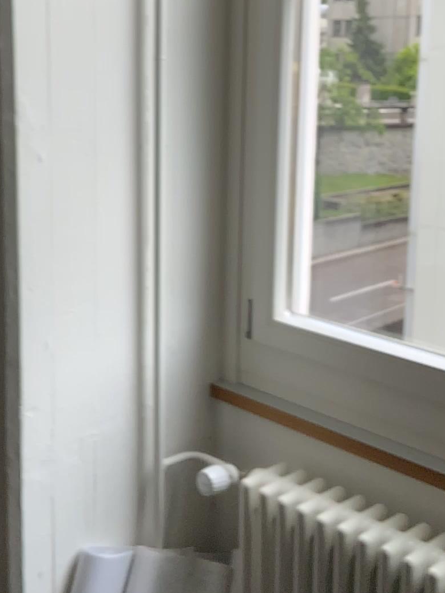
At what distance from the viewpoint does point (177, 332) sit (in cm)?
194

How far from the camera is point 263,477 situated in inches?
75.1

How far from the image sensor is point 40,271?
1670 mm

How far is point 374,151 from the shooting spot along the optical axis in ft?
7.58

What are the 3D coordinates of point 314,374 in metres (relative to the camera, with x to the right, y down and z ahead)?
(0.19, 0.16, 1.93)

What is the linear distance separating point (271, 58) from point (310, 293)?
577 millimetres

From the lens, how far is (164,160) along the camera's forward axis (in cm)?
181

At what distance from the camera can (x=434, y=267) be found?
3.49 metres

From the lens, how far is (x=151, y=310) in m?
1.87

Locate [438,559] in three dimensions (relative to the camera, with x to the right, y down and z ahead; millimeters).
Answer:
(358, 433, 1619)

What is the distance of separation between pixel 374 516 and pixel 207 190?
2.32ft

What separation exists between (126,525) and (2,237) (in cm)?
68

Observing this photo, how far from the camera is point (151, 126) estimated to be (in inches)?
69.9

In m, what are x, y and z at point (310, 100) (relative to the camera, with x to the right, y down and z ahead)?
(0.20, -0.43, 2.02)

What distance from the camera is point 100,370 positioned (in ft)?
5.96
